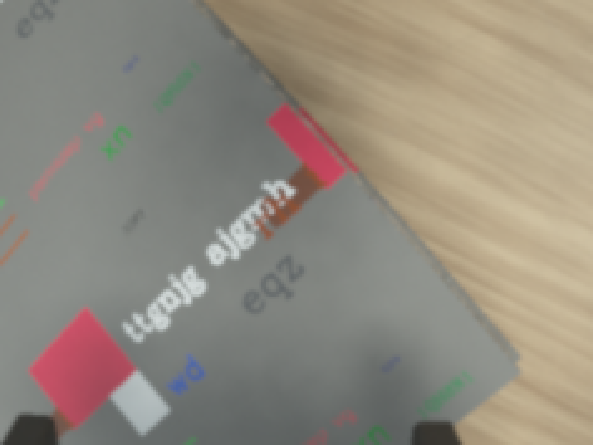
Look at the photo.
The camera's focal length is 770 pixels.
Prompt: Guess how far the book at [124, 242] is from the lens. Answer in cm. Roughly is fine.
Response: 22

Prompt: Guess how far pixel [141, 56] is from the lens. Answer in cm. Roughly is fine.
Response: 21

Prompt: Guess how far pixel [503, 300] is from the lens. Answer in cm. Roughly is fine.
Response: 20

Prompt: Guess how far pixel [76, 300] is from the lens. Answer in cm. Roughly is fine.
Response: 22

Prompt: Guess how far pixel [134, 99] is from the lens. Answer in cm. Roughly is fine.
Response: 21

